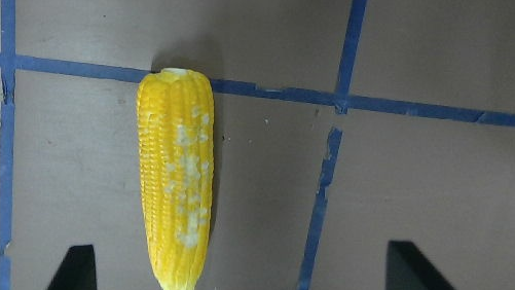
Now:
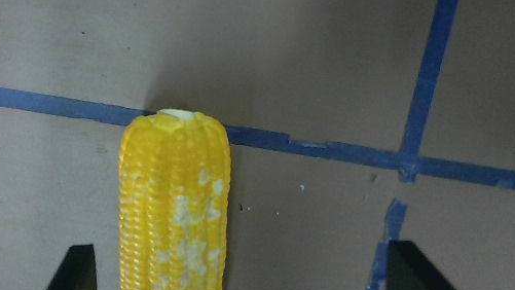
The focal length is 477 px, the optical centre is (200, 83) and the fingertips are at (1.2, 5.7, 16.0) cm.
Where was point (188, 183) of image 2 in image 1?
[185, 116]
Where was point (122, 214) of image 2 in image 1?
[141, 142]
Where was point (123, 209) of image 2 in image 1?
[141, 138]
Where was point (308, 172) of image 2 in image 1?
[271, 110]
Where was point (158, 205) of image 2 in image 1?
[166, 132]
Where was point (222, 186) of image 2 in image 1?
[208, 119]
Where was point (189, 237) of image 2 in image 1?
[187, 154]
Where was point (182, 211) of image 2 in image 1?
[182, 136]
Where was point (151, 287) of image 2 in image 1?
[163, 189]
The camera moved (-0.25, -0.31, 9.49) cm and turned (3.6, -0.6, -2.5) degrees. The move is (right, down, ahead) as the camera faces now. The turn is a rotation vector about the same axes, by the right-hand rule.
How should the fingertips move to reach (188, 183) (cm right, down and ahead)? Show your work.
In image 1: (185, 116)
Lens distortion: small
Corrected for the turn = (185, 116) rotated by (-3.6, 0.6, 2.5) degrees = (188, 146)
Shift in y = 146 - 183 = -37 px
Pixels from centre = 146 - 83 = 63 px
Depth = (focal length * move down - pixels from centre * move ahead) / shift = (477 * (-0.31) - 63 * 9.49) / (-37) = (-147.87 - 597.87) / (-37) = -745.74 / (-37) = 20.2 cm
Right of the camera = (x - centre x) * depth / focal length = (188 - 200) * 20.2 / 477 = -0.5 cm
Down from the camera = (y - centre y) * depth / focal length = (183 - 83) * 20.2 / 477 = 4.2 cm
Offset = (right, down, depth) - fingertips = (-0.5, 4.2, 20.2) - (1.2, 5.7, 16.0) = (-1.7, -1.5, 4.2) cm
Between the fingers? no
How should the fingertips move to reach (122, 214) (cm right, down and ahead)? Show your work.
In image 1: (141, 142)
Lens distortion: small
Corrected for the turn = (141, 142) rotated by (-3.6, 0.6, 2.5) degrees = (142, 170)
Shift in y = 170 - 214 = -44 px
Pixels from centre = 170 - 83 = 87 px
Depth = (focal length * move down - pixels from centre * move ahead) / shift = (477 * (-0.31) - 87 * 9.49) / (-44) = (-147.87 - 825.63) / (-44) = -973.5 / (-44) = 22.1 cm
Right of the camera = (x - centre x) * depth / focal length = (122 - 200) * 22.1 / 477 = -3.6 cm
Down from the camera = (y - centre y) * depth / focal length = (214 - 83) * 22.1 / 477 = 6.1 cm
Offset = (right, down, depth) - fingertips = (-3.6, 6.1, 22.1) - (1.2, 5.7, 16.0) = (-4.8, 0.4, 6.1) cm
Between the fingers? no
